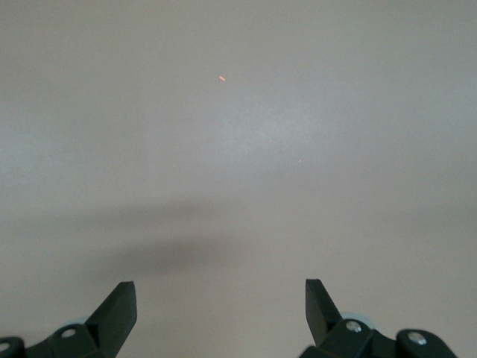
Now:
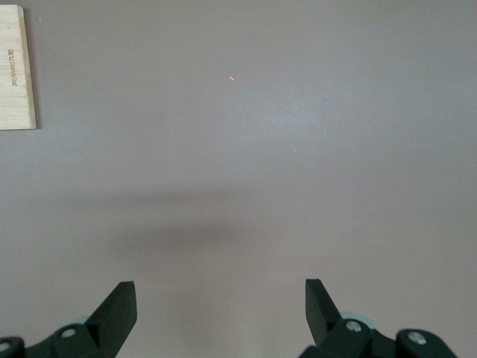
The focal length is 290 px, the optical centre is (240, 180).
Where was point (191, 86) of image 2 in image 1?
[173, 89]
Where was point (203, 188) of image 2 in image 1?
[193, 210]
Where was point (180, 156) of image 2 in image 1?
[163, 174]
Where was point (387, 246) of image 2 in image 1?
[410, 267]
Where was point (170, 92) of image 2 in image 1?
[148, 96]
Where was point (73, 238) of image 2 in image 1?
[27, 282]
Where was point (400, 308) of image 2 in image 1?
hidden
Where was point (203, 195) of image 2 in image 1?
[193, 219]
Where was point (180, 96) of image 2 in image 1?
[161, 101]
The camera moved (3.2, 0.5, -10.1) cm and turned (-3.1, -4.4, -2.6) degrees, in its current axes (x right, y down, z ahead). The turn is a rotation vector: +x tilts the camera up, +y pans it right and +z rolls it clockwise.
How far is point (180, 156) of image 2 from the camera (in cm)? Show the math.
In image 1: (163, 174)
Lens distortion: small
Without the rotation = (163, 174) rotated by (3.1, 4.4, 2.6) degrees = (187, 156)
Shift in x = 187 - 180 = 7 px, too small to triangulate
Depth ≈ 60.0 cm
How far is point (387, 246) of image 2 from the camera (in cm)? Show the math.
In image 1: (410, 267)
Lens distortion: small
Without the rotation = (410, 267) rotated by (3.1, 4.4, 2.6) degrees = (434, 262)
Shift in x = 434 - 387 = 47 px
Pixels from centre = 434 - 240 = 194 px
Depth = (focal length · move right - pixels from centre · move ahead) / shift = (290 · 3.2 - 194 · (-10.1)) / 47 = (928 - (-1959.4)) / 47 = 2887.4 / 47 = 61.4 cm
